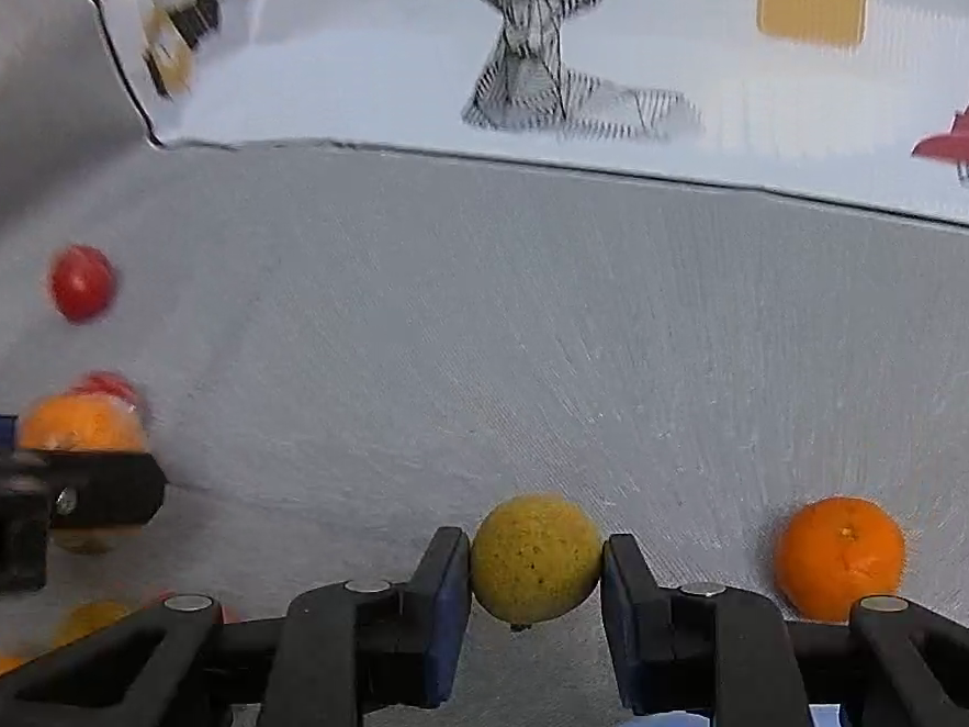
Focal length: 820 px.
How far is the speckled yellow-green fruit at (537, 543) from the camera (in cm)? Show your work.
Actual size ≈ 2.2 cm
Edge pixels: (537, 494), (537, 624)
Size in pixels = 624 - 494 = 130 px
Distance from the camera = focal length × actual size / size in pixels = 820 × 2.2 / 130 = 13.9 cm
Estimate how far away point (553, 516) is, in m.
0.138
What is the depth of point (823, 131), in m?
0.397
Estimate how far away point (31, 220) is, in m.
0.355
